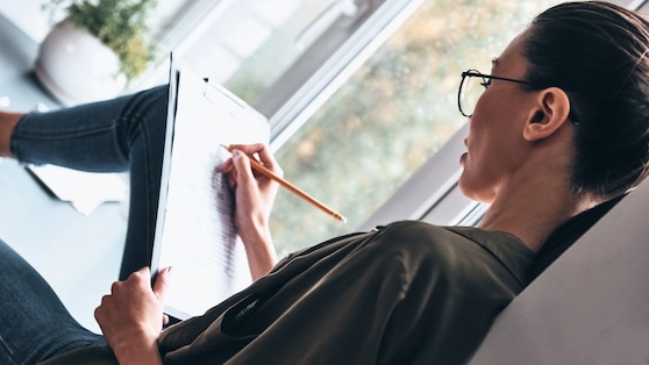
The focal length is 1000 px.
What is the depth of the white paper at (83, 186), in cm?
179.6
